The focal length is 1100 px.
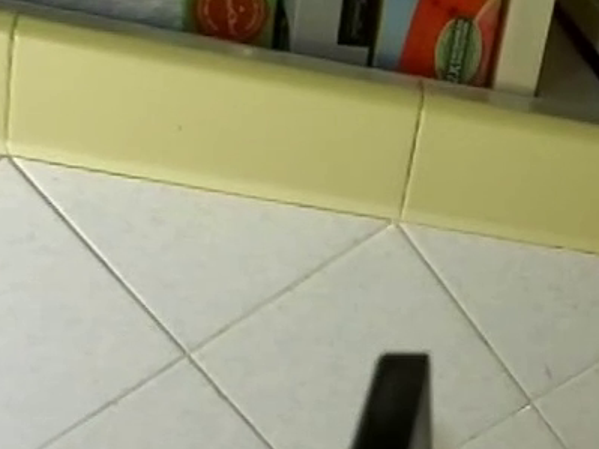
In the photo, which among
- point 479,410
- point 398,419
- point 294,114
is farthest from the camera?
point 479,410

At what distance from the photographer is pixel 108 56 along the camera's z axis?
438 mm

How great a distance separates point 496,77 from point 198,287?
18.9cm

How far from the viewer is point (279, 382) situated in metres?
0.492

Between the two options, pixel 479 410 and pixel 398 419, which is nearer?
pixel 398 419

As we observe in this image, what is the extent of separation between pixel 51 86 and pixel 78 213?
0.175ft

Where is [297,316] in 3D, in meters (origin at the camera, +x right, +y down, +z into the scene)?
(0.000, 0.039, 0.478)

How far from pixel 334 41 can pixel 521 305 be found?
18.7cm

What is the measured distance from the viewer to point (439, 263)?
18.29 inches

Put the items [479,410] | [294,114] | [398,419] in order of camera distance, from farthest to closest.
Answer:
[479,410] > [294,114] > [398,419]

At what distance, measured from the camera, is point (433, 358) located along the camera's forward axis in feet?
1.581

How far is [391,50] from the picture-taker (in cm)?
57.2

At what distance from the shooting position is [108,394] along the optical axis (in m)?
0.499

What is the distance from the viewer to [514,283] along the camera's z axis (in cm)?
46.6

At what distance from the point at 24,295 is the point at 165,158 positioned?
0.087 metres

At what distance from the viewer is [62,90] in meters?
0.445

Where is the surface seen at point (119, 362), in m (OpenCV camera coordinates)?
(-0.075, 0.060, 0.493)

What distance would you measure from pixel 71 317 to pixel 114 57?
115mm

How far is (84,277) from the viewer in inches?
18.83

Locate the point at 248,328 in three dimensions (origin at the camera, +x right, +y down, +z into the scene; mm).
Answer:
(-21, 45, 482)

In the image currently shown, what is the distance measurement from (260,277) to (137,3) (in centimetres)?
19.0

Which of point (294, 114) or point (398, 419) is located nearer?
point (398, 419)
